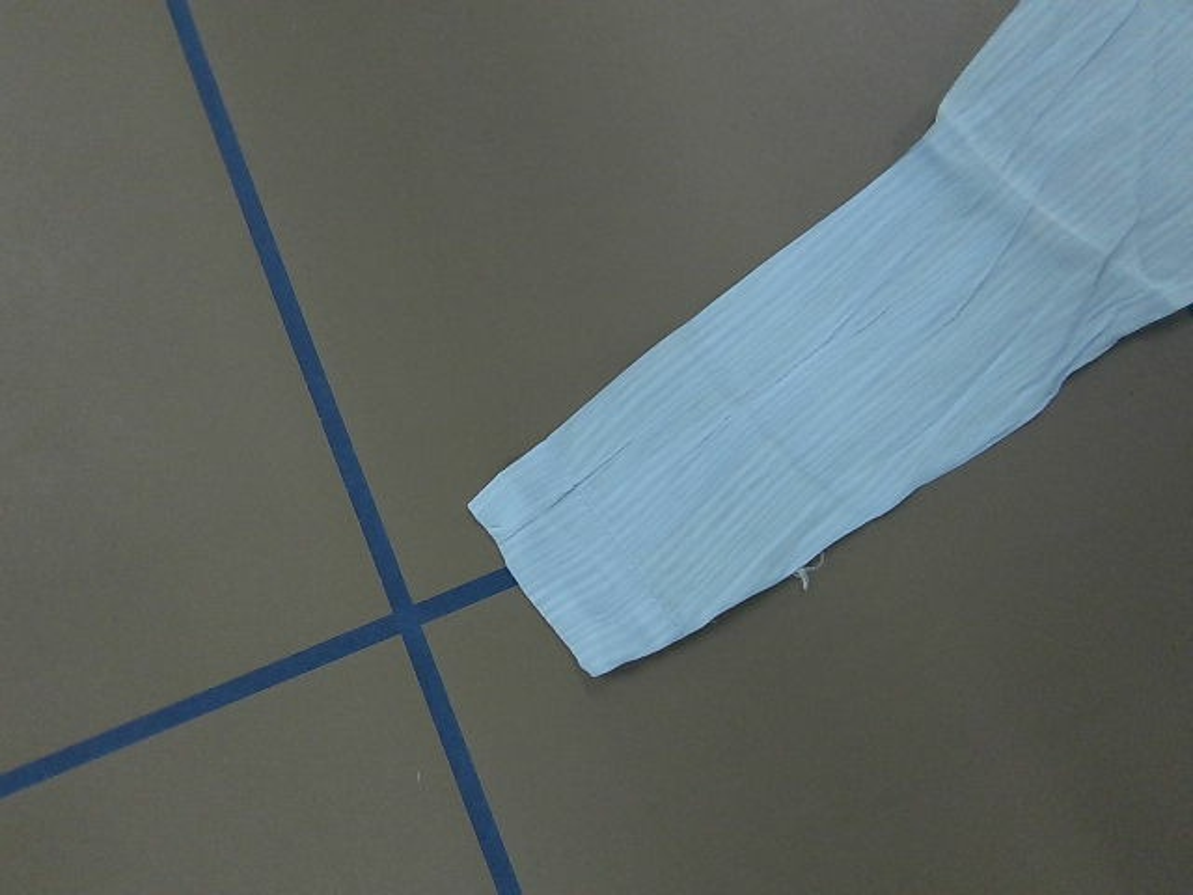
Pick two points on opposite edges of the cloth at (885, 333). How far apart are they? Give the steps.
Physical span ≈ 13.1 cm
Opposite edges: (800, 238), (987, 445)
Span in the image = sqrt((987 - 800)^2 + (445 - 238)^2) = 279 px
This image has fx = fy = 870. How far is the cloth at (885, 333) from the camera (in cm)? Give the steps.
Distance from the camera = focal length * physical span / span in the image = 870 * 13.1 / 279 = 40.8 cm
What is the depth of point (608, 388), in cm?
41.1
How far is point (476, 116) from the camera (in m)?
0.429
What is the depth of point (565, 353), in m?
0.414
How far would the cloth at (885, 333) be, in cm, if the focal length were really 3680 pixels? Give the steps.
Distance from the camera = focal length * physical span / span in the image = 3680 * 13.1 / 279 = 172.8 cm
